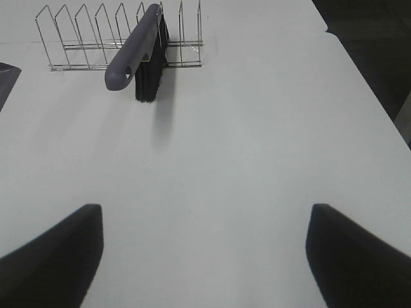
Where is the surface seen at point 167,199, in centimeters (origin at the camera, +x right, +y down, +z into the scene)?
(-5.0, 7.4, 42.5)

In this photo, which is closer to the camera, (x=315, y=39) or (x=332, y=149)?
(x=332, y=149)

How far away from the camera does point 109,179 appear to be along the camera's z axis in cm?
44.9

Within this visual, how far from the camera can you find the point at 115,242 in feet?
1.264

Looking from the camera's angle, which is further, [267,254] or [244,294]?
[267,254]

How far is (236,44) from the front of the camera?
69.1 cm

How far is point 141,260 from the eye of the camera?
0.370m

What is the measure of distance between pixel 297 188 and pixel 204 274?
0.167 m

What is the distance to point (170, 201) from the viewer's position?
1.382 feet

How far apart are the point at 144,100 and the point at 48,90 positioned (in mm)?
186

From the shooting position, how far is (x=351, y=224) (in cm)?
10.0

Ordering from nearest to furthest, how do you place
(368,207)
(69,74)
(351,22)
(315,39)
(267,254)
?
(267,254), (368,207), (69,74), (315,39), (351,22)

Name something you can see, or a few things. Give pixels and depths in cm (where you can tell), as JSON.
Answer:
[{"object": "brush", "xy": [138, 48], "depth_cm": 43.9}, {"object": "wire rack", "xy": [83, 38]}]

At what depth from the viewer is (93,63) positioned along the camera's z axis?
658 millimetres

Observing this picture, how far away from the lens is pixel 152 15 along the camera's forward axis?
22.17 inches

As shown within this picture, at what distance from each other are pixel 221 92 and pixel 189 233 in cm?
27.9

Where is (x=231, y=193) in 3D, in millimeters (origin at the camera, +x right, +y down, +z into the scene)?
(34, 67, 428)

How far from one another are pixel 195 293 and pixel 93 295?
0.109m
